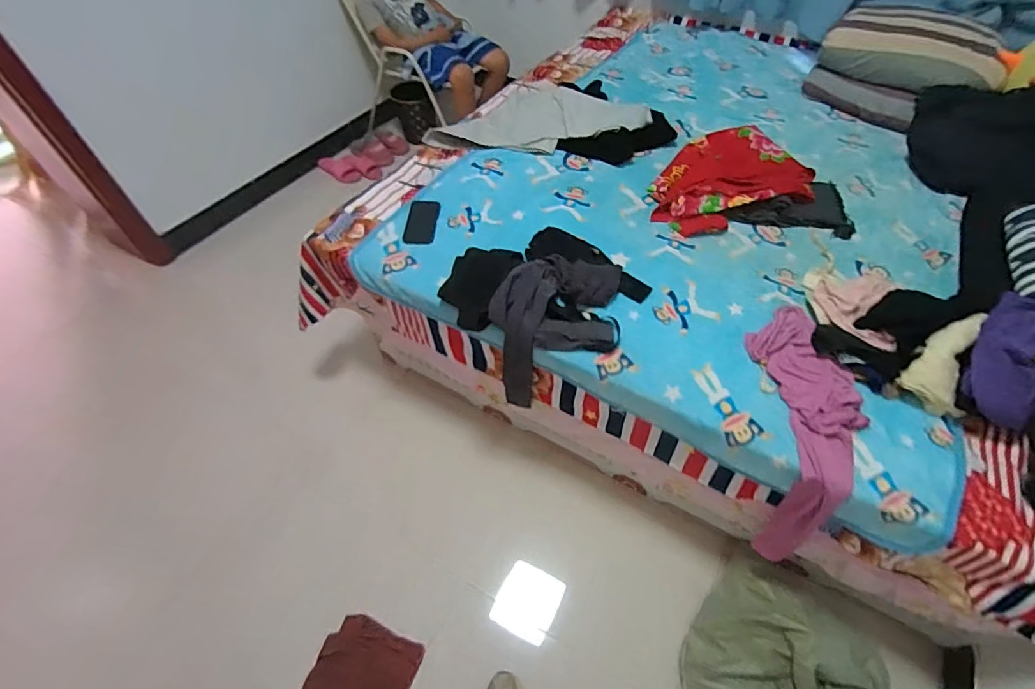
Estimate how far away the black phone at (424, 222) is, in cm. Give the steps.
Opposite edges: (427, 200), (416, 245)
Real span parallel to the image plane: about 12.9 cm
Span in pixels = sqrt((427 - 416)^2 + (245 - 200)^2) = 46 px
Focal length: about 500 px
Depth = focal length * real span / span in pixels = 500 * 12.9 / 46 = 140.2 cm
